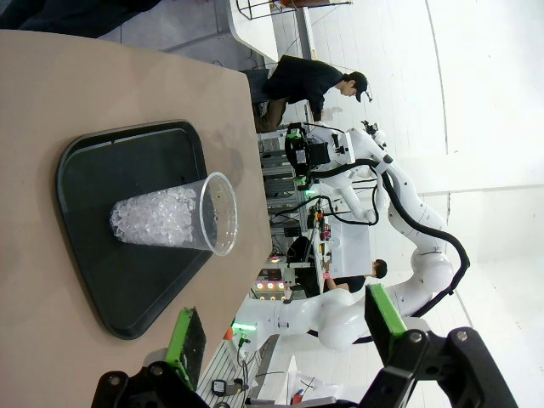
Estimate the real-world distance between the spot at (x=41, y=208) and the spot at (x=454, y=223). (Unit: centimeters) ~453.9 centimeters.
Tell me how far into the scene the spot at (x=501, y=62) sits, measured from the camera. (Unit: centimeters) ~294.6 centimeters.
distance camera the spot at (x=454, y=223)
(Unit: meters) ~3.878 meters.
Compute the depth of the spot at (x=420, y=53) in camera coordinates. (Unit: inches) ~128.5 inches.
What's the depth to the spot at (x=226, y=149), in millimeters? ~733 millimeters.
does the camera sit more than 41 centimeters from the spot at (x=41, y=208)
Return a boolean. False
